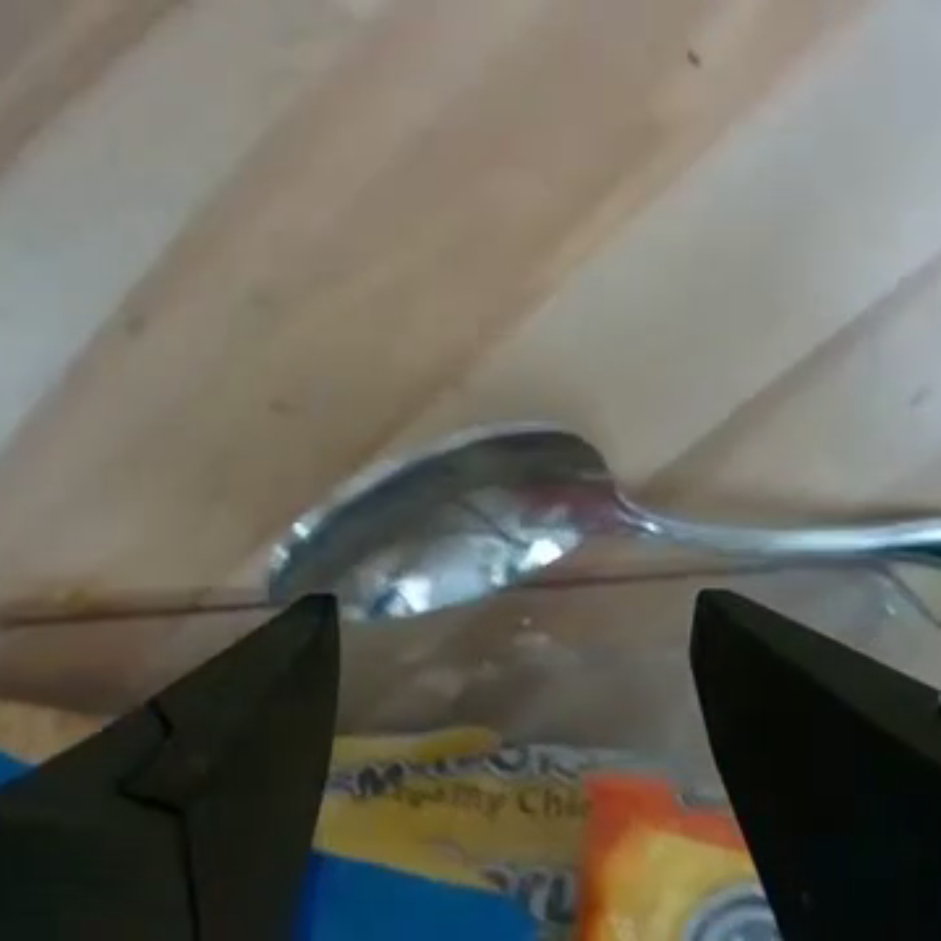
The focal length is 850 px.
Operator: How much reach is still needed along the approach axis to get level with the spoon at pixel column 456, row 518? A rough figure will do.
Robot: 3 centimetres.
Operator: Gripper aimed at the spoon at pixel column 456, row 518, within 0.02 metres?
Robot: Yes.
